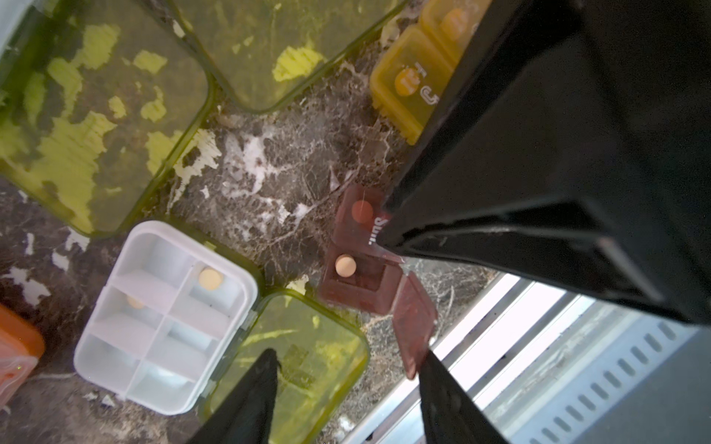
Move the lime lid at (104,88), not the camera: which way, horizontally, gets it centred in the image?
=> right
In the camera's frame, what displacement brings the white divided pillbox tray at (149,352) to where the lime lid at (104,88) is? Give left/right, up/down and forward/back. (Unit: mm) Count right and up and forward as positive.
=> -15, +120, -8
